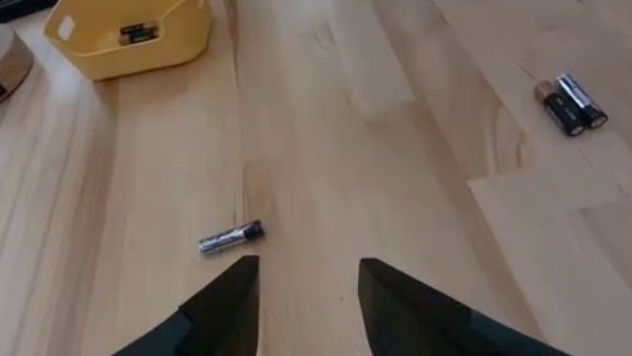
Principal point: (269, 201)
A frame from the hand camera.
Q1. Tell me where the battery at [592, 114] is, measured from the fingertips: x, y, z in meters, camera axes x forward, y right, z up.
A1. 0.141, 0.186, 0.071

